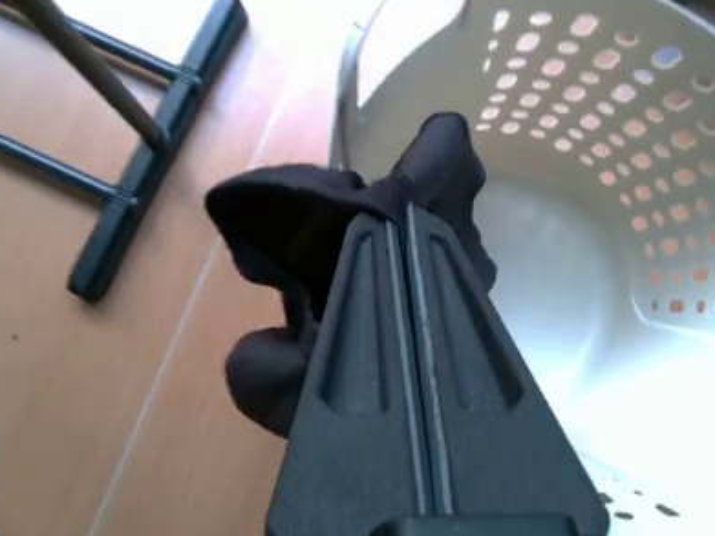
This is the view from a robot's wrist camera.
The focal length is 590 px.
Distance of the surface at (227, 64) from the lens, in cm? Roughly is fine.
70 cm
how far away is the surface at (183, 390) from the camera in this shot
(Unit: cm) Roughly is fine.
66 cm
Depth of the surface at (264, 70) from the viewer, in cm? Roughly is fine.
70 cm
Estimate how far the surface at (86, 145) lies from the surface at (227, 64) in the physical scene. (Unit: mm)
189 mm
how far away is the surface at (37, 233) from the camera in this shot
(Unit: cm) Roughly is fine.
67 cm
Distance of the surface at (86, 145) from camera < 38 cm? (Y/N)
N
